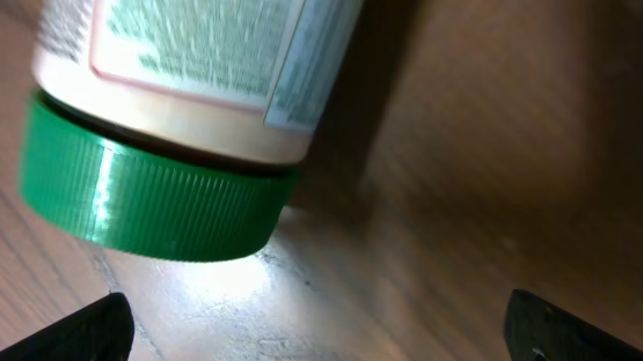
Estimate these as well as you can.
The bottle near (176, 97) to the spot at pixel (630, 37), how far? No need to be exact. 5 inches
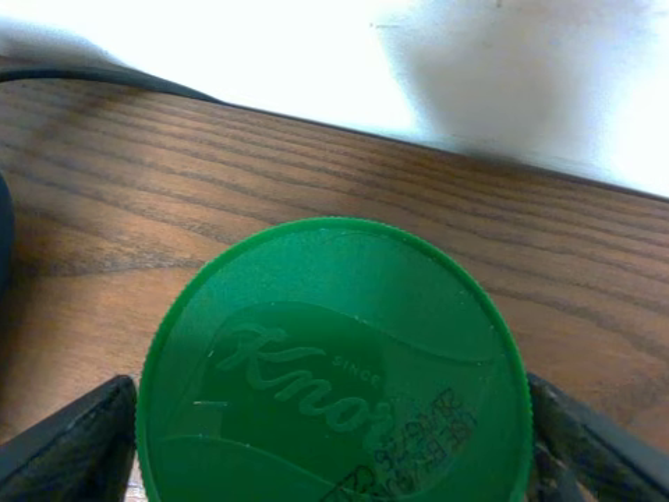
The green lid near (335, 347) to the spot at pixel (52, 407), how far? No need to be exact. 5 inches
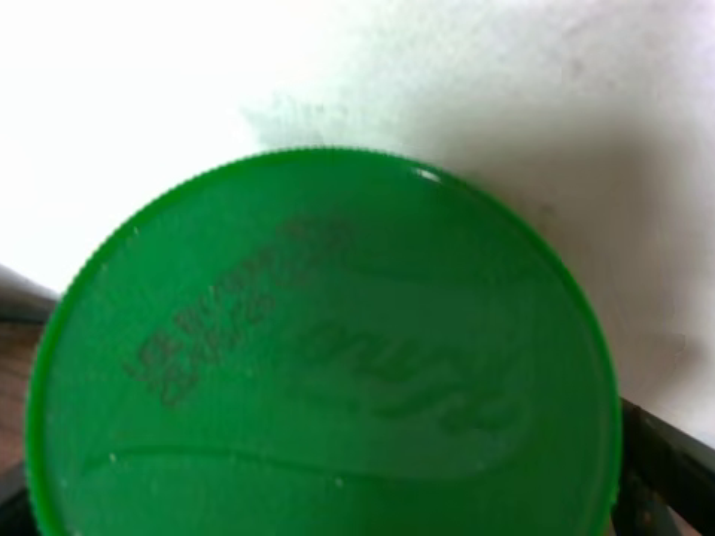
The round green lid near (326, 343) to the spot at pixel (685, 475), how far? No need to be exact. 2 inches
